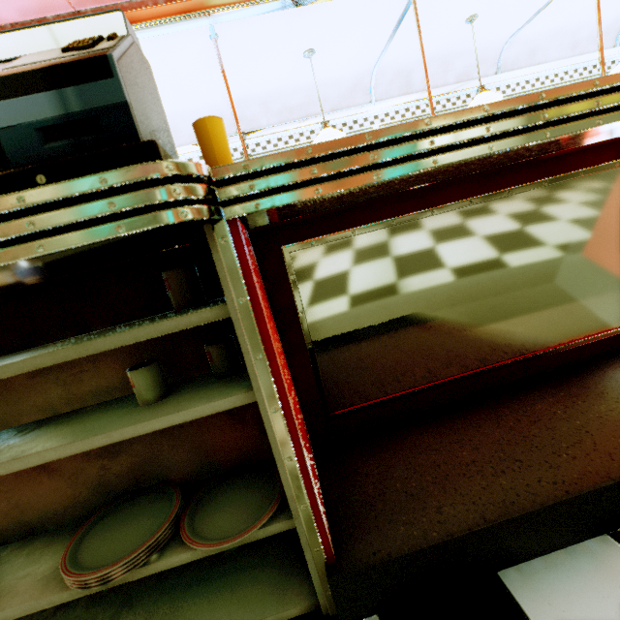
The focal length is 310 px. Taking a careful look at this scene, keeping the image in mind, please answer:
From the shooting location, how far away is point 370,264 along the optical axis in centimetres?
105

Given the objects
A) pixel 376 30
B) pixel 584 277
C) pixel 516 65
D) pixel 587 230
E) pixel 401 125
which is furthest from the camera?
pixel 516 65

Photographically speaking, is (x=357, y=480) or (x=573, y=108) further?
(x=357, y=480)

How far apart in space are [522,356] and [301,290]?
41.2 inches

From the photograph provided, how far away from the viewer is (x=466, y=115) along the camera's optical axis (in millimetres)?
671

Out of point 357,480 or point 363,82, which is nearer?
point 357,480

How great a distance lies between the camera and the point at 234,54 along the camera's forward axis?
3254 millimetres

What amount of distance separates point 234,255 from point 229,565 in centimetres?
102

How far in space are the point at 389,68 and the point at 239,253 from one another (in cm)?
500

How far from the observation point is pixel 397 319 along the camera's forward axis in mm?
1162

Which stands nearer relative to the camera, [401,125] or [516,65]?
[401,125]

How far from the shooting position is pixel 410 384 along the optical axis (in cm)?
131

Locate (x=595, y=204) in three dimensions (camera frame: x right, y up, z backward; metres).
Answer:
(1.02, 0.38, -1.11)

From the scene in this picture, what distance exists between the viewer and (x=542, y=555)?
0.84m

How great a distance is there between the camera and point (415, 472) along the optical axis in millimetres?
1042

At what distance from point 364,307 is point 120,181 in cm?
81

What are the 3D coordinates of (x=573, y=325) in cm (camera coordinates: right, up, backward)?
(114, -7, -134)

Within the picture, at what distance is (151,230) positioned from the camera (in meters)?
0.56

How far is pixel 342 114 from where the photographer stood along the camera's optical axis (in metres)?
4.50

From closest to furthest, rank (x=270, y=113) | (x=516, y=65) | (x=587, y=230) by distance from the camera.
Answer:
1. (x=587, y=230)
2. (x=270, y=113)
3. (x=516, y=65)

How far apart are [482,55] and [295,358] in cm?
573

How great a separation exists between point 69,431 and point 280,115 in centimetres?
476

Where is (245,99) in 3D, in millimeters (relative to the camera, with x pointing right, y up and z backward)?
(-858, 2806, -4129)
